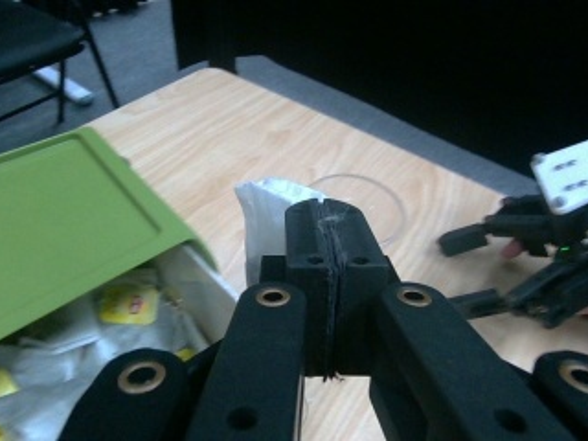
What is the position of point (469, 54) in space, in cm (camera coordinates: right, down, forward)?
(51.6, -49.1, 118.4)

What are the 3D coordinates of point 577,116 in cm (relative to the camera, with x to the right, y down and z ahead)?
(77.6, -28.5, 110.6)

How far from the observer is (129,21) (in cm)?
220.2

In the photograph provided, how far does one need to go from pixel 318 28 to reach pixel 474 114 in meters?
0.632

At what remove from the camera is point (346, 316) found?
0.272ft

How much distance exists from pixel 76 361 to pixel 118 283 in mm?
50

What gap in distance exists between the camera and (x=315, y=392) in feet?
0.913

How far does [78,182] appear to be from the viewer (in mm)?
217

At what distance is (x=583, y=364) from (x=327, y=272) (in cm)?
4.3

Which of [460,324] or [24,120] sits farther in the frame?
[24,120]

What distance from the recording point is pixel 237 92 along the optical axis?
0.543m

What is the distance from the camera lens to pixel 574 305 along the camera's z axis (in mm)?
276

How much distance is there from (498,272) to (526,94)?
100.7 cm

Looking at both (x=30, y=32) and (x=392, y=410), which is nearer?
(x=392, y=410)

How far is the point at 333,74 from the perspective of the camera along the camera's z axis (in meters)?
1.535

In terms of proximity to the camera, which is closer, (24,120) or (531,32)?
(531,32)

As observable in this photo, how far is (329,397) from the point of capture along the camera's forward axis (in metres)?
0.277
